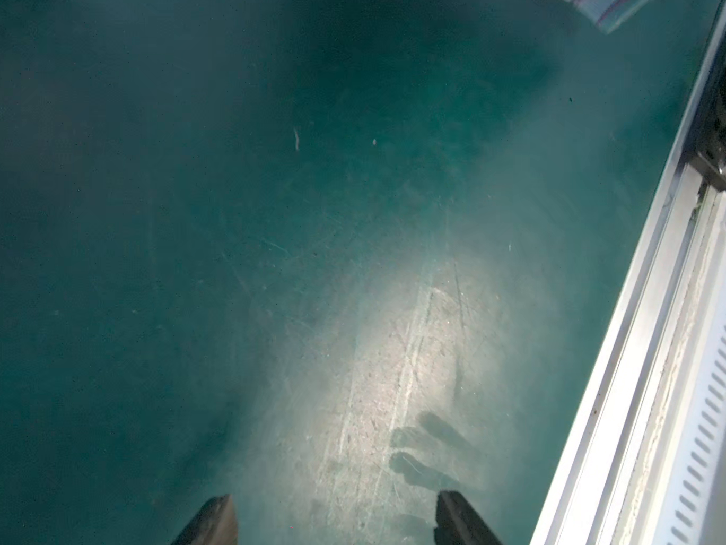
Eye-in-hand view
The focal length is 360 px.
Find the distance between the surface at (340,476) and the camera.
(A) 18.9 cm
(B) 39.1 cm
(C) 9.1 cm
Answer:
(A) 18.9 cm
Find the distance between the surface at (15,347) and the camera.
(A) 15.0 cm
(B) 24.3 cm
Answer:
(A) 15.0 cm
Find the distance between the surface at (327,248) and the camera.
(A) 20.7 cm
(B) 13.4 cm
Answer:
(A) 20.7 cm
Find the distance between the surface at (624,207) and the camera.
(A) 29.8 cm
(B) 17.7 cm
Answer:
(A) 29.8 cm
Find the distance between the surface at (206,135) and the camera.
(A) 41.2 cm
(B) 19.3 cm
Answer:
(B) 19.3 cm
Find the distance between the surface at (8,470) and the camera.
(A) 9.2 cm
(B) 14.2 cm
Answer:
(B) 14.2 cm
